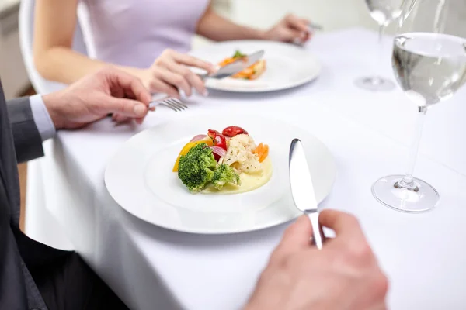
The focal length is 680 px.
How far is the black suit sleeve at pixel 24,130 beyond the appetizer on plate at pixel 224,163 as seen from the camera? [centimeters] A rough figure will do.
18 cm
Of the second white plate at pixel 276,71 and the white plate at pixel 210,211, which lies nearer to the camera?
The white plate
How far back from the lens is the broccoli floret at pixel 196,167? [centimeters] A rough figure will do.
82 cm
